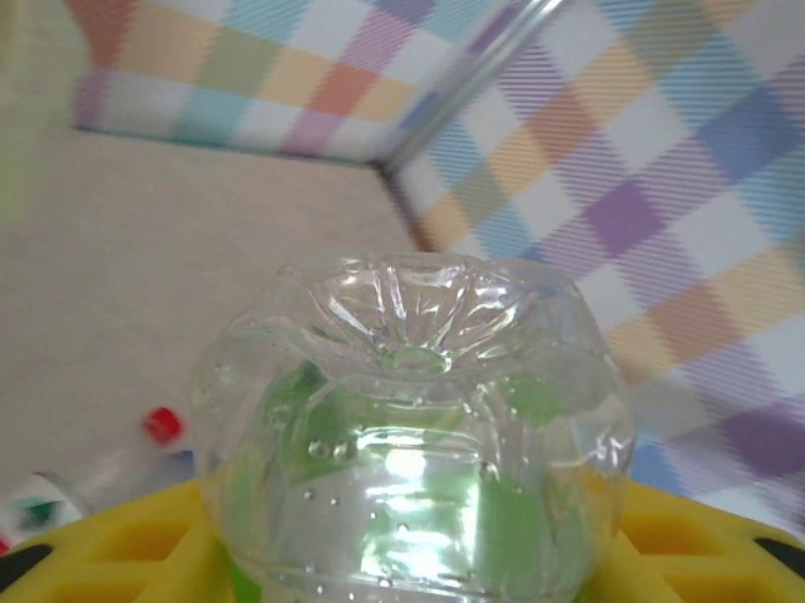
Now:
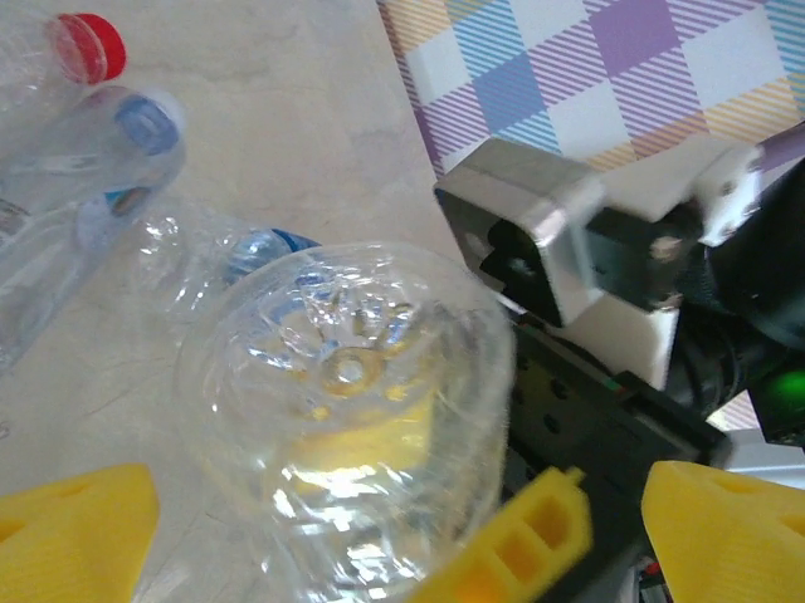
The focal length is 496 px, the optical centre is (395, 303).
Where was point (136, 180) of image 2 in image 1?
hidden
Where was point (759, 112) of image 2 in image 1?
[759, 278]
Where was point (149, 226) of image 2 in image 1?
hidden
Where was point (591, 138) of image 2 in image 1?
[609, 312]
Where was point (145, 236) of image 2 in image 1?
hidden
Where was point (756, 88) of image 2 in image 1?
[749, 258]
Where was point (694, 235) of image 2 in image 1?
moved
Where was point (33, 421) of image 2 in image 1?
out of view
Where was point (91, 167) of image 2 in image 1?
hidden
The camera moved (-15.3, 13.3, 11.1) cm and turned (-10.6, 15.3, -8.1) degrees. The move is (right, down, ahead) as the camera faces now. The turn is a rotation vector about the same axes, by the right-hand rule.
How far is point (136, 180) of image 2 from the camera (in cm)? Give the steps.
In image 1: hidden, so can't triangulate
Estimated depth ~ 25.7 cm
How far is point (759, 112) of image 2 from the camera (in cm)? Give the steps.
In image 1: (759, 278)
Lens distortion: small
With the camera's turn undone = (759, 278) rotated by (10.6, -15.3, 8.1) degrees = (595, 231)
Parallax in x = 595 - 759 = -164 px
Pixels from centre = 595 - 395 = 200 px
Depth = (focal length * move right - pixels from centre * move ahead) / parallax = (496 * (-15.3) - 200 * 11.1) / (-164) = (-7588.8 - 2220) / (-164) = -9808.8 / (-164) = 59.8 cm
